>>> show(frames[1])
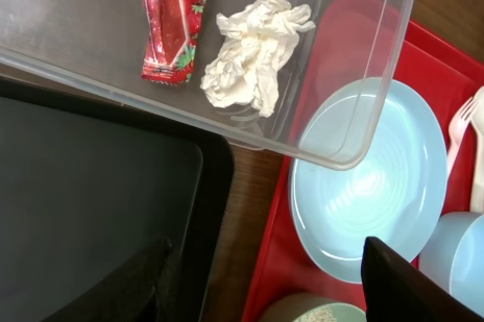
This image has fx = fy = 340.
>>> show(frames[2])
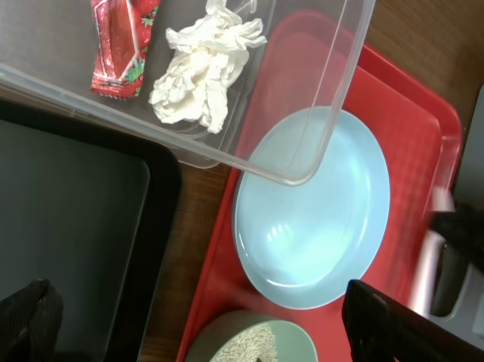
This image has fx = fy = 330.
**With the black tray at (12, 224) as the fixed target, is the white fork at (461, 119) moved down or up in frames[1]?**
down

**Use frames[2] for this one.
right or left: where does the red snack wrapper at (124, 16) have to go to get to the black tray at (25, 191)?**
left

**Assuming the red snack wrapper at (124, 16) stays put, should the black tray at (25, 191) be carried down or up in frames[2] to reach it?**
up

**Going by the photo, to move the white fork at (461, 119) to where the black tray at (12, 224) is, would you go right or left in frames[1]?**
left

